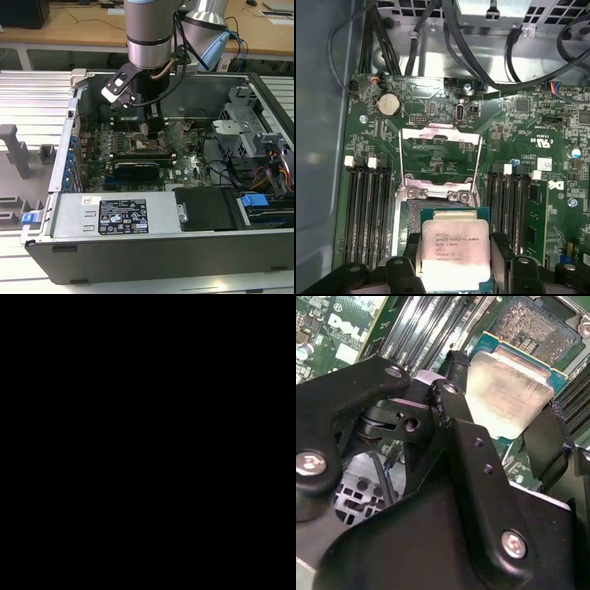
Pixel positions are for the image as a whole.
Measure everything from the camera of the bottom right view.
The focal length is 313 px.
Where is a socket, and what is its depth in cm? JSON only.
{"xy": [534, 326], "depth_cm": 18.9}
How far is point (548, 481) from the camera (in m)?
0.12
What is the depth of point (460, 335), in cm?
19.7
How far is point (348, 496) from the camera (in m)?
0.29
